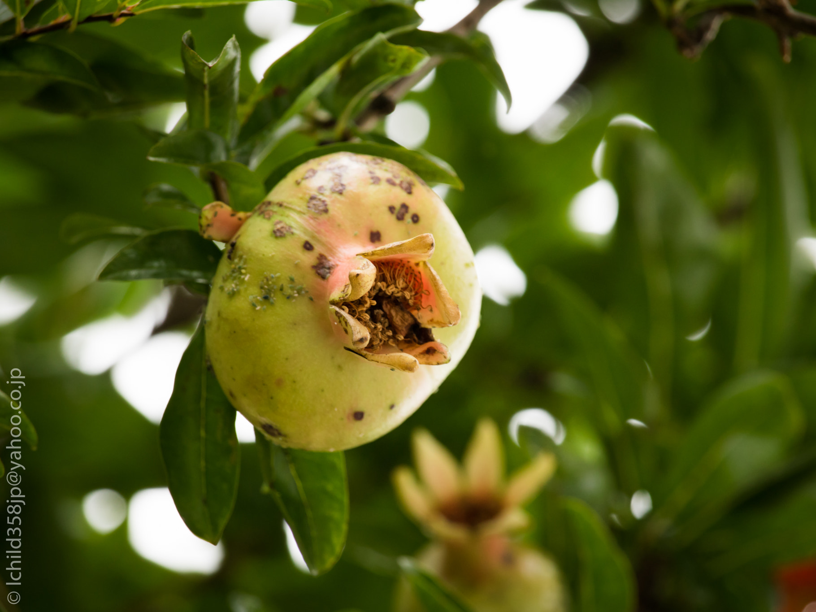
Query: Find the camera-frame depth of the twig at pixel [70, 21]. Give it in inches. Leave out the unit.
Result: 10.3
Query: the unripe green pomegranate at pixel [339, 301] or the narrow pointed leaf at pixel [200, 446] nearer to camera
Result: unripe green pomegranate
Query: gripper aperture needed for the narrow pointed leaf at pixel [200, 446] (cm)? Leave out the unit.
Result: 1.7
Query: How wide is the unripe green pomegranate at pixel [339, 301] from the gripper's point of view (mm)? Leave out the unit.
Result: 61
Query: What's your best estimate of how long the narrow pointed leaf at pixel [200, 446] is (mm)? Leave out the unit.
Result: 49
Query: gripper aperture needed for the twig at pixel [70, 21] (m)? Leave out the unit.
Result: 0.002
